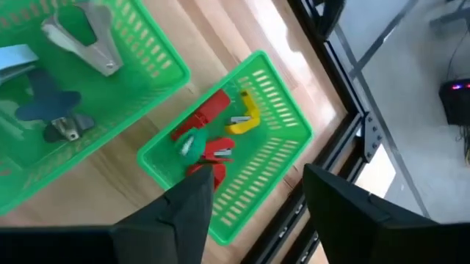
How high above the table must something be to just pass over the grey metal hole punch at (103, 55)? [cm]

It reaches 3.1 cm.

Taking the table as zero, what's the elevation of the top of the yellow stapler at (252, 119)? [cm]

It reaches 2.2 cm.

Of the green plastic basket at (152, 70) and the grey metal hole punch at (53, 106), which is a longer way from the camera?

The green plastic basket.

